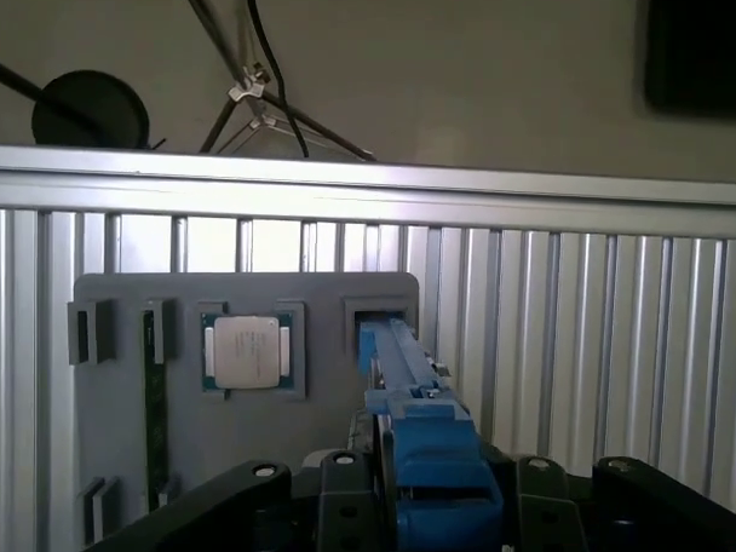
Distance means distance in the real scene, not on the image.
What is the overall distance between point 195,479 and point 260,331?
0.099 meters

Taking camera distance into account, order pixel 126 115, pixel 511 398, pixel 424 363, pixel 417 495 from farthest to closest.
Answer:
1. pixel 126 115
2. pixel 511 398
3. pixel 424 363
4. pixel 417 495

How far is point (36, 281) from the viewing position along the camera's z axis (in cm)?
28.4

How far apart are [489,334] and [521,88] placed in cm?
105.8

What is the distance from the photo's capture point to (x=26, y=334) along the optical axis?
11.14 inches

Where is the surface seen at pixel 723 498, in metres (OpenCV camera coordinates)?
(0.249, 0.156, 0.332)

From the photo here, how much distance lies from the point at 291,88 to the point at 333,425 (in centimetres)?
100.8

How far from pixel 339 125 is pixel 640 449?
0.976 m

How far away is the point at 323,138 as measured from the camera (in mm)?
1071

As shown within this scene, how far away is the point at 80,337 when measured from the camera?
26.4cm

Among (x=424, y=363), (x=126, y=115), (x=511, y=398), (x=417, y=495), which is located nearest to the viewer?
(x=417, y=495)

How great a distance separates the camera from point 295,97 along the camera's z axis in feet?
3.707

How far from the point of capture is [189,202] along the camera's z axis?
299mm

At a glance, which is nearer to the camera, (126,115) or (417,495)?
(417,495)

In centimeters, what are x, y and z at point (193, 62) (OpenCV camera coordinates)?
(-40.4, -49.4, 110.1)

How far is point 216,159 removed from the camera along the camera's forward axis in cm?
30.1

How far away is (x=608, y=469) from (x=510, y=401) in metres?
0.216

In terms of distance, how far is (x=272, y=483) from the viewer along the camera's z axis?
4.13 inches

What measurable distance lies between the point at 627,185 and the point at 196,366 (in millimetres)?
310

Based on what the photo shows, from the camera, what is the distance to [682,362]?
0.333 m

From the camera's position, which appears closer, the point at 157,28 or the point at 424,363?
the point at 424,363

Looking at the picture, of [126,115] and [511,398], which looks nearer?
[511,398]

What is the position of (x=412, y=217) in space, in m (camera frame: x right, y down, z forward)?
(0.029, -0.038, 0.316)
